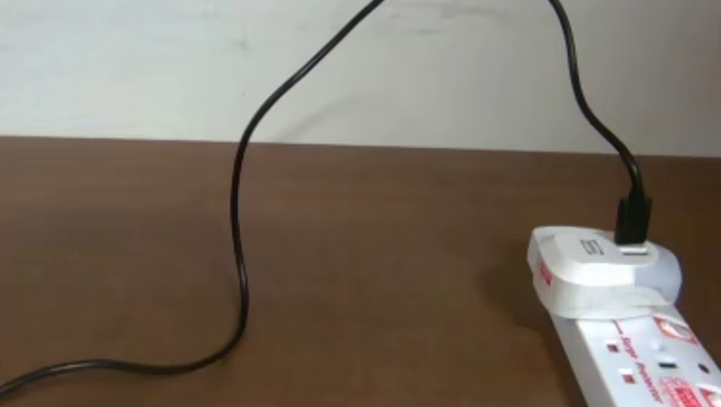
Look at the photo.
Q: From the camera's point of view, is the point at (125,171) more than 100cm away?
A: No
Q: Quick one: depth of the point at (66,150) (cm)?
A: About 58.3cm
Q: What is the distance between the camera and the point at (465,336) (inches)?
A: About 15.2in
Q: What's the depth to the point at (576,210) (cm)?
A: About 53.6cm
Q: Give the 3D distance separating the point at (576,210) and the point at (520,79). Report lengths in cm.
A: About 14.0cm
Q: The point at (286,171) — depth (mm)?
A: About 567mm
